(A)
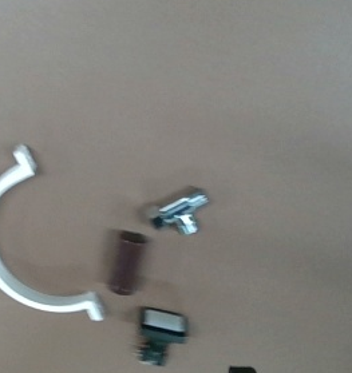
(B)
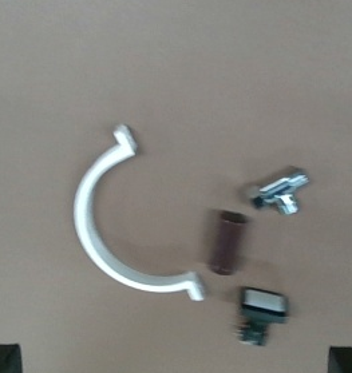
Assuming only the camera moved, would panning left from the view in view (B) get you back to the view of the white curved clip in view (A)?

no

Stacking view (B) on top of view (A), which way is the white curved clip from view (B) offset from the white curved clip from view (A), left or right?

right

